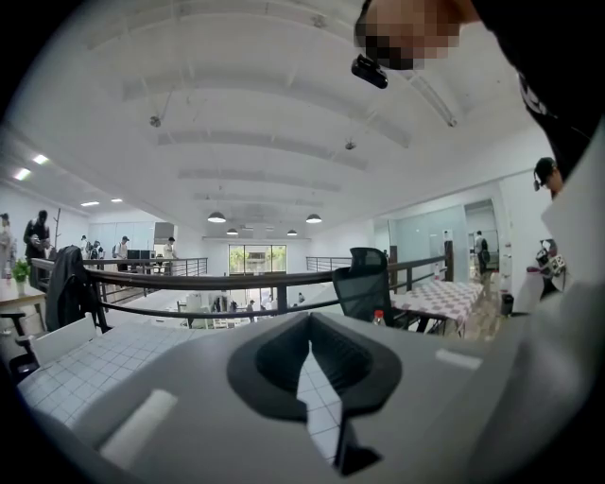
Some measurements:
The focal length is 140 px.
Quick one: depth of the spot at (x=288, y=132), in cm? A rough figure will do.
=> 256 cm
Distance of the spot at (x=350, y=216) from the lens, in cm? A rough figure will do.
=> 453 cm
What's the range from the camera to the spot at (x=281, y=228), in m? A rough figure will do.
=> 6.50 m
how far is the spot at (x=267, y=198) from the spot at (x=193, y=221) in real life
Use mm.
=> 3151 mm
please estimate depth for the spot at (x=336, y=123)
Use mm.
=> 2265 mm
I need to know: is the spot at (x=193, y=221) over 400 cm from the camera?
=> Yes
